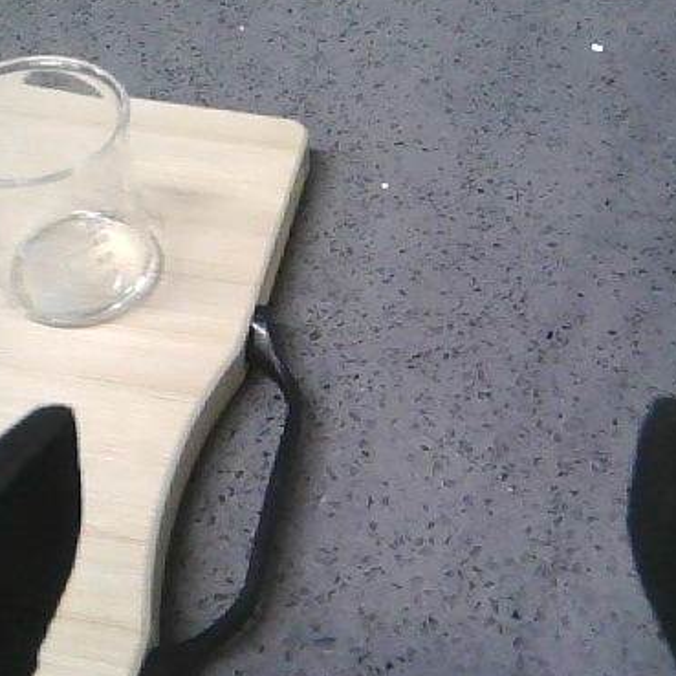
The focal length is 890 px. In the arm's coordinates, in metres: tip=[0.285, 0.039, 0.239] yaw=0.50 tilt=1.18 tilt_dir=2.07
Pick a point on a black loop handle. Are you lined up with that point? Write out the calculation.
Black loop handle: pixel (187, 654)
Where the gripper would land, going straight down: below the picture
Gap right in the picture ~ -0.043 m
Gap up in the picture ~ 0.018 m
Picture right, in the arm's axes = (cos(yaw), sin(yaw)) = (cos(0.50), sin(0.50)) = (0.878, 0.479)
Picture up, in the arm's axes = (-sin(yaw), cos(yaw)) = (-0.479, 0.878)
Move = gap right * picture right + gap up * picture up = -0.043 * (0.878, 0.479) + 0.018 * (-0.479, 0.878) = (-0.046, -0.005) m
Goal = tip + move = (0.285, 0.039) + (-0.046, -0.005) = (0.239, 0.034) m
Length of the move = sqrt((-0.046)**2 + (-0.005)**2) = 0.046 m
Lined up (within 0.02 m)? 0.046 >= 0.02, so no
